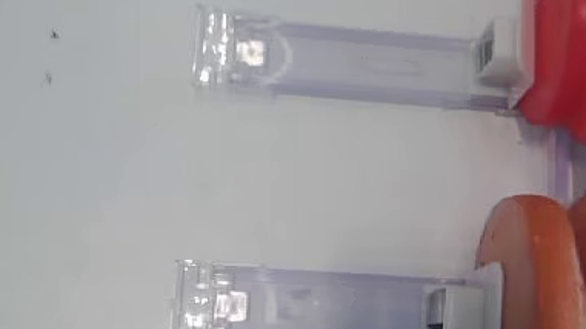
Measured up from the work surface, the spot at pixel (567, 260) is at 94 millimetres.
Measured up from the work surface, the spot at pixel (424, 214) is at 0 millimetres.
